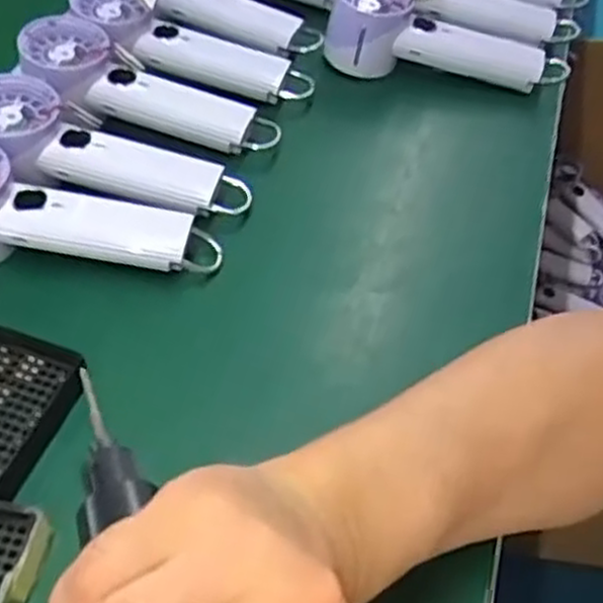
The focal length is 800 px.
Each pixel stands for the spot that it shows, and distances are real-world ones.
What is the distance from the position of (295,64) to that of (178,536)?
491mm

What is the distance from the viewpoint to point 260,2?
0.67 meters

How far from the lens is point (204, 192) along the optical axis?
1.768ft

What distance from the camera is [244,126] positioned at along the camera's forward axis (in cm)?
58.9

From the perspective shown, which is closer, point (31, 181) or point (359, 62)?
point (31, 181)

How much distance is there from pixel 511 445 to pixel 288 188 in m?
0.28

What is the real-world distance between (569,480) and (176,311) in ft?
0.85

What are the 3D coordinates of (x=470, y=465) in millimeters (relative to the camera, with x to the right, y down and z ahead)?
(69, 67, 326)

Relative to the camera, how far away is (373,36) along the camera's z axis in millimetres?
637

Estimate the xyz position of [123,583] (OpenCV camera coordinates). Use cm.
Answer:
(-5.0, 7.9, 22.8)

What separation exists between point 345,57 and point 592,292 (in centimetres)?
92.7

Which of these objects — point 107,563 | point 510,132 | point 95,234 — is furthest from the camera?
point 510,132

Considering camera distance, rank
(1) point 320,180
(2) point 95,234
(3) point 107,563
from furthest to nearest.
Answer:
1. (1) point 320,180
2. (2) point 95,234
3. (3) point 107,563

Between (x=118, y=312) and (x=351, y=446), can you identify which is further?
(x=118, y=312)

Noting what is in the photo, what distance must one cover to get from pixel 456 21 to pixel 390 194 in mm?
197

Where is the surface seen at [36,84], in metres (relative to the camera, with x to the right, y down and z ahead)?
(-0.182, -0.150, 0.548)

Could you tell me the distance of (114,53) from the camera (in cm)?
59.1

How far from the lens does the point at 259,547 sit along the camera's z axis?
0.23 metres

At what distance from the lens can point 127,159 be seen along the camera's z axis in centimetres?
54.4

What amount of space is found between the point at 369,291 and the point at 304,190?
0.10 meters

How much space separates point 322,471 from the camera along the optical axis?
0.30 meters

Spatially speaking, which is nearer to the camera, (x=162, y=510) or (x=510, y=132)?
(x=162, y=510)

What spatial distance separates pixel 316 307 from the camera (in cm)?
49.7
